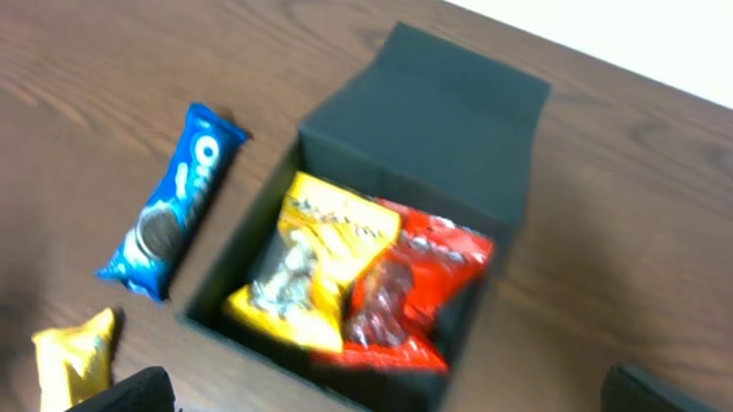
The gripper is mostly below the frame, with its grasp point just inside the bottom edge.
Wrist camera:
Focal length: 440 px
**Moving forward 10 cm along where it's aimed, does the hand stay short of the blue Oreo pack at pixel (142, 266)? Yes or no?**
Yes

**From the jaws, how far left or right is the yellow packet at pixel (337, 227), in centimeters? Round it. Reply in plain English.**
The off-center distance of the yellow packet at pixel (337, 227) from the gripper centerline is 4 cm to the left.

**In this wrist-cam shot, is the blue Oreo pack right of the fingers? Yes or no?**
No

